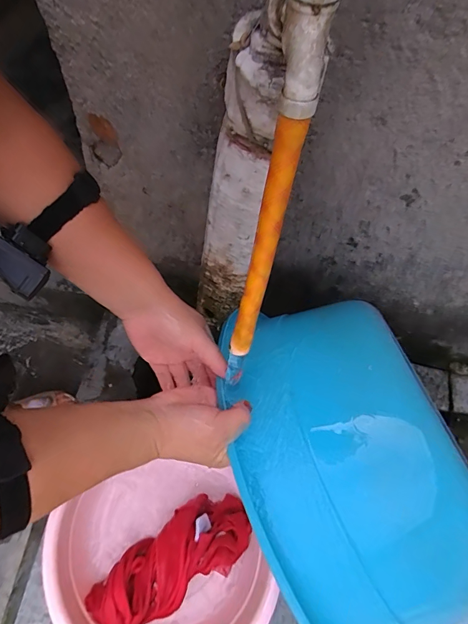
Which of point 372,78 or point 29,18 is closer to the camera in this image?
point 372,78

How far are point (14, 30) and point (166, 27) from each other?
0.279 m

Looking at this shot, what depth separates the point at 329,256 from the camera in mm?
630

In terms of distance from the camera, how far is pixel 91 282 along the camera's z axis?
13.79 inches

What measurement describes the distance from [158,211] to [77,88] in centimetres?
20.2

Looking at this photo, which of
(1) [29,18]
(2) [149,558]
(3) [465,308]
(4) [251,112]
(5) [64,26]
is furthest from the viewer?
(3) [465,308]

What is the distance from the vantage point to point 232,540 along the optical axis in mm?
650

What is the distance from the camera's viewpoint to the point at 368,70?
34.7 cm

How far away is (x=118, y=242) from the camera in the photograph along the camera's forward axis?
34.7 cm

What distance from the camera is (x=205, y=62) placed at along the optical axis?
348 millimetres

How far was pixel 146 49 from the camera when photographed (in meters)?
0.342

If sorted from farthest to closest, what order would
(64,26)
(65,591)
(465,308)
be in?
(465,308)
(65,591)
(64,26)

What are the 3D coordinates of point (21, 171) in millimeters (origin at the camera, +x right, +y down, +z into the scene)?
(-168, -111, 283)

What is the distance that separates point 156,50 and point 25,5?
0.765 feet

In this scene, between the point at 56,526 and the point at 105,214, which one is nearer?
the point at 105,214

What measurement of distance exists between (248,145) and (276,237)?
0.109 m

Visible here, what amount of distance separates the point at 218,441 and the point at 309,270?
0.402 metres

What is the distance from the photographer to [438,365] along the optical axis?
93.6 cm

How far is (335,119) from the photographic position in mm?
394

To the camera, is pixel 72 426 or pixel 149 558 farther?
pixel 149 558

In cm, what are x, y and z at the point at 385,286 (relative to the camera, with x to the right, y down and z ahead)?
(26.1, -4.7, 68.9)

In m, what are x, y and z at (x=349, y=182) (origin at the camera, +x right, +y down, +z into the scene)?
(0.141, -0.160, 0.476)

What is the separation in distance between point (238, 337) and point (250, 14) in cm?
26.6
